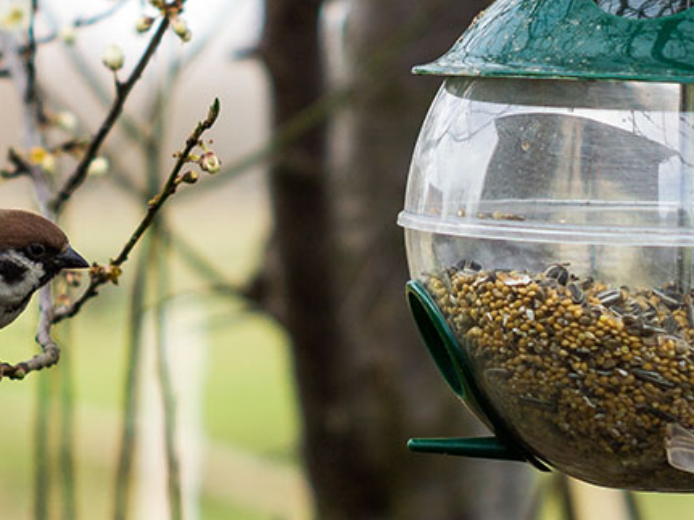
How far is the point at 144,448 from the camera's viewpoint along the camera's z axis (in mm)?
5726

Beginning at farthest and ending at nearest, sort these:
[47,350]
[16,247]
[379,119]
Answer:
1. [379,119]
2. [16,247]
3. [47,350]

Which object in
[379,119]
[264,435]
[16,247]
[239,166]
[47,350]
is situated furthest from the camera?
[264,435]

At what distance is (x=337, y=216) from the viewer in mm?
3540

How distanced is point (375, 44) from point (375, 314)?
2.06ft

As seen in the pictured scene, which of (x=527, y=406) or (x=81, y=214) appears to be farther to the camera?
(x=81, y=214)

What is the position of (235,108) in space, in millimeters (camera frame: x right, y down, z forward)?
(-310, -423, 4262)

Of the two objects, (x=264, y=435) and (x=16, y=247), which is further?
(x=264, y=435)

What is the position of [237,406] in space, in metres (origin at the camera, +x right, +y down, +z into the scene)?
(-1.60, 2.14, 22.29)

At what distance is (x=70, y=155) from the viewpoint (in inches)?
82.6

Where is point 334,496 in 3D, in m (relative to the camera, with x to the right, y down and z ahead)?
(-0.03, 0.52, 3.40)

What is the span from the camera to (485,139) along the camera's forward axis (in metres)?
1.79

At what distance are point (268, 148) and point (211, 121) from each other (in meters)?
1.27

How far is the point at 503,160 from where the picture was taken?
5.85 feet

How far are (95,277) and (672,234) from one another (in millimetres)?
642

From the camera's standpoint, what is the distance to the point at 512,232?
177 centimetres

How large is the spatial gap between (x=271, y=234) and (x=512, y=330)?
4.82 ft

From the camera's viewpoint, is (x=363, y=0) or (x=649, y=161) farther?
(x=363, y=0)

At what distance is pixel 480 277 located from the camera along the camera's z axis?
180 cm

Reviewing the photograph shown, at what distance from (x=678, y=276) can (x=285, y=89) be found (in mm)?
1407

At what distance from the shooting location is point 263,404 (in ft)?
70.3

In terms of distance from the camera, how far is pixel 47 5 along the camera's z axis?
2.39 metres

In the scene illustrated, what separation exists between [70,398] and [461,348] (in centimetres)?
80
